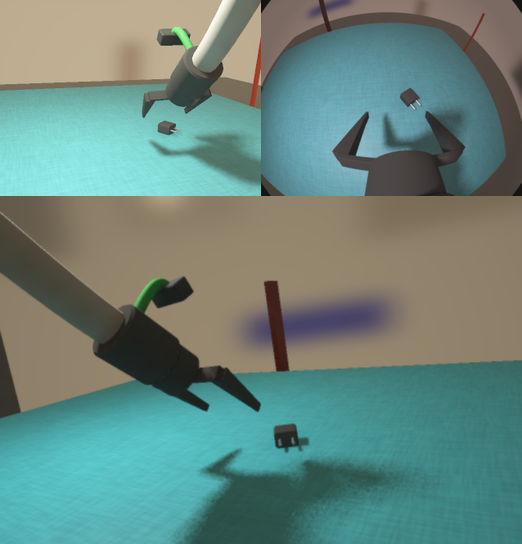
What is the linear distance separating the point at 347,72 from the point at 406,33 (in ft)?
1.242

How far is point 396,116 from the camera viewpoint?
23.5 cm

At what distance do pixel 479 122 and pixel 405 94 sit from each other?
0.955ft

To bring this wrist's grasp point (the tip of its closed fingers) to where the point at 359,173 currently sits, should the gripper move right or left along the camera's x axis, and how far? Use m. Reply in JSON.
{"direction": "left", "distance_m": 0.082}

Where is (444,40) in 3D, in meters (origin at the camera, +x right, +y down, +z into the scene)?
(0.326, -0.353, 0.460)

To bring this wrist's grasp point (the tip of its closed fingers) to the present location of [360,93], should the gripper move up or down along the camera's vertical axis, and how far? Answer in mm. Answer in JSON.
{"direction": "up", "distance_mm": 40}

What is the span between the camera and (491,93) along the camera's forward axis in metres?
1.278

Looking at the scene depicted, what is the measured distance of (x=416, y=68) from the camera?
31.6 centimetres

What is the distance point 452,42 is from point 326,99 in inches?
28.10

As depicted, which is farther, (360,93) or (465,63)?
(465,63)

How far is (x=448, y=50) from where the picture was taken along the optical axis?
15.88 inches

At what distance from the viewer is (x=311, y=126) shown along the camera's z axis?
0.202 metres

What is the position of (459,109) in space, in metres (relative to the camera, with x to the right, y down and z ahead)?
(0.214, 0.038, 0.251)

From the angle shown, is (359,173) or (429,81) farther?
(429,81)

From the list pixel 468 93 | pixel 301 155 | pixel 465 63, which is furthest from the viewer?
pixel 465 63

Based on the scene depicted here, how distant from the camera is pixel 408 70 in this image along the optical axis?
0.307 metres

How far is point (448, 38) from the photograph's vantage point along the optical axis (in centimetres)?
49.2

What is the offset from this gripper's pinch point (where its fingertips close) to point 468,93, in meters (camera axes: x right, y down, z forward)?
(0.282, -0.044, 0.123)

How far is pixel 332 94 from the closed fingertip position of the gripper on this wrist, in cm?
21.3

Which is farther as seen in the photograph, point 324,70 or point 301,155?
point 324,70

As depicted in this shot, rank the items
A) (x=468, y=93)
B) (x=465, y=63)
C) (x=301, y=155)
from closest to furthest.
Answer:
(x=301, y=155) → (x=468, y=93) → (x=465, y=63)

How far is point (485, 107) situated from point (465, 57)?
12.15 inches

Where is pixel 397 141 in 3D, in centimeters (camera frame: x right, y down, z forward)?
(1.4, 9.9, 20.7)

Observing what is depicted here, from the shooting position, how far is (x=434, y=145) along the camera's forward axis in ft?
0.664

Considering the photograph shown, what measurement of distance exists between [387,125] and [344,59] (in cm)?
29.2

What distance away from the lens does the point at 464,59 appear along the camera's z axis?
1.288 ft

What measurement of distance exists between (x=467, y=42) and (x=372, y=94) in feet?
9.151
